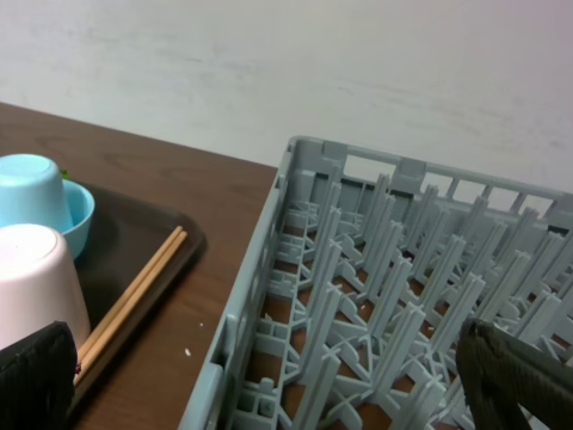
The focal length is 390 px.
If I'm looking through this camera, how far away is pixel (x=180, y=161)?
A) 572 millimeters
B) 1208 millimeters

A)

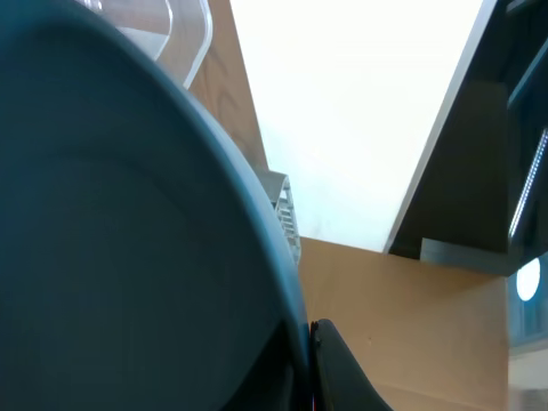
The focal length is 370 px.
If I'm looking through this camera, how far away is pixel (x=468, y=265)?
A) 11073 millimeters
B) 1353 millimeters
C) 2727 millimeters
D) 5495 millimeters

B)

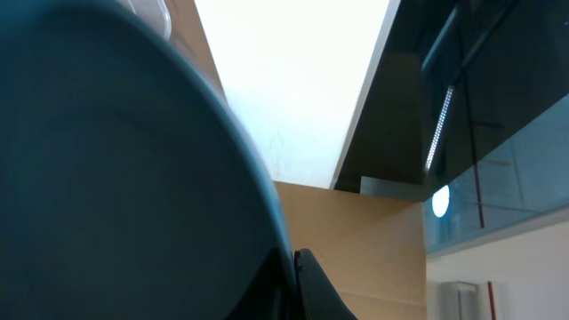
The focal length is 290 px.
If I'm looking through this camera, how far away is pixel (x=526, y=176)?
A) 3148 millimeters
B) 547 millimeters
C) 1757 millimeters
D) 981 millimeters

C)

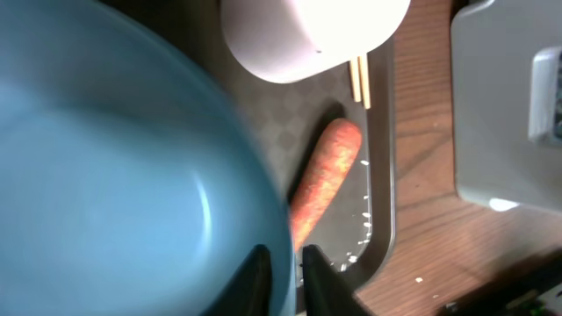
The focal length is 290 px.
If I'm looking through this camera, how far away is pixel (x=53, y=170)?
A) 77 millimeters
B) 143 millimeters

B)

